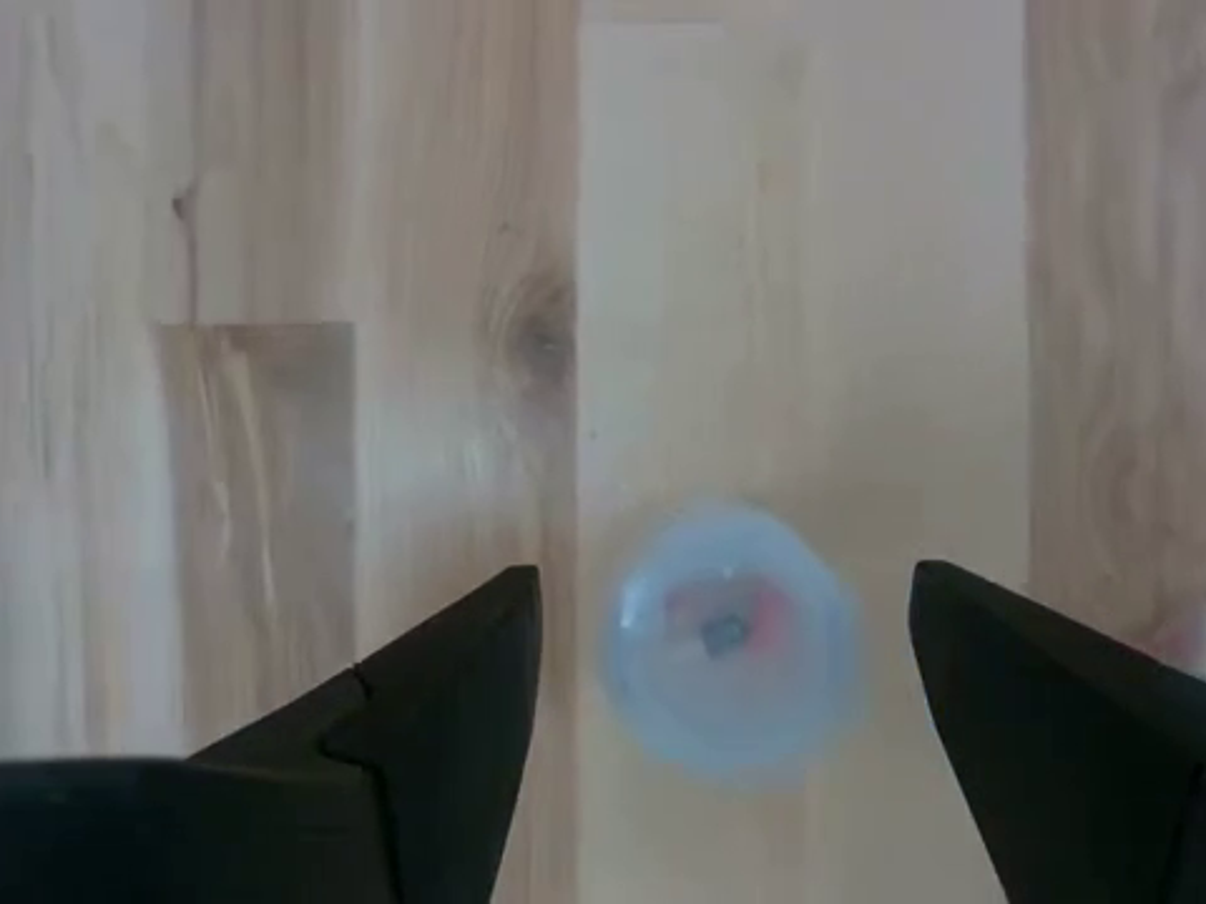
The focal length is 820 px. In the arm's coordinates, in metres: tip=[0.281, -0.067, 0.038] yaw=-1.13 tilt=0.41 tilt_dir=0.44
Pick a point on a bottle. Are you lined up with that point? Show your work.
Bottle: pixel (729, 636)
Going straight down, the gripper lands at: (705, 575)
Offset right in the picture ≈ 0.006 m
Offset up in the picture ≈ -0.012 m
Picture right, in the arm's axes = (cos(yaw), sin(yaw)) = (cos(-1.13), sin(-1.13)) = (0.427, -0.904)
Picture up, in the arm's axes = (-sin(yaw), cos(yaw)) = (0.904, 0.427)
Move = offset right · picture right + offset up · picture up = 0.006 · (0.427, -0.904) + (-0.012) · (0.904, 0.427) = (-0.008, -0.011) m
Goal = tip + move = (0.281, -0.067) + (-0.008, -0.011) = (0.273, -0.078) m
Length of the move = √((-0.008)² + (-0.011)²) = 0.014 m
Lined up (within 0.02 m)? 0.014 < 0.02, so yes
